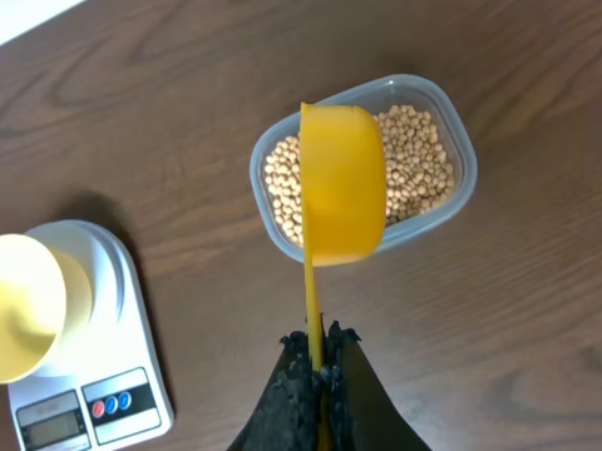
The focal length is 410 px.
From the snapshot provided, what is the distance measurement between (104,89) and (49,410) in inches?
13.04

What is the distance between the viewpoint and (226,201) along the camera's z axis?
0.396 m

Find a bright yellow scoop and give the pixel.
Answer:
(343, 182)

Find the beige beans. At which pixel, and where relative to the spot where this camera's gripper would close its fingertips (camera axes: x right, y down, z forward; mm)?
[422,158], offset (94, -87, 223)

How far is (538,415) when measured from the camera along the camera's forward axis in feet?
1.005

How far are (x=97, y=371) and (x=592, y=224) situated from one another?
444 mm

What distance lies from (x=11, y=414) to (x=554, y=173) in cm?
55.9

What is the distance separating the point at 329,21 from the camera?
15.93 inches

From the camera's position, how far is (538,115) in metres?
0.343

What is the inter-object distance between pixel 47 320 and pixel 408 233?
12.86 inches

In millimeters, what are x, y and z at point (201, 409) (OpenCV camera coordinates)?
(-89, 166, 368)

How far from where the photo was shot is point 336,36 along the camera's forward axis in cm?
40.0

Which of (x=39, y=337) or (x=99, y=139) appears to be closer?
(x=39, y=337)

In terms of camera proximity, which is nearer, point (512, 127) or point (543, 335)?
point (543, 335)

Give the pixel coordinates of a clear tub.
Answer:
[462,188]

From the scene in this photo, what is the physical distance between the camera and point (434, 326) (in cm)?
33.5

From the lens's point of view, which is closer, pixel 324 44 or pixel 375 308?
pixel 375 308

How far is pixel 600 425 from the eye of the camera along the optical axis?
0.971 ft

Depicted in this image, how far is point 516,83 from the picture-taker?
35.2 centimetres

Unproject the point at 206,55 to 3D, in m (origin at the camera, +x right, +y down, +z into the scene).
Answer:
(-0.100, -0.180, 0.431)
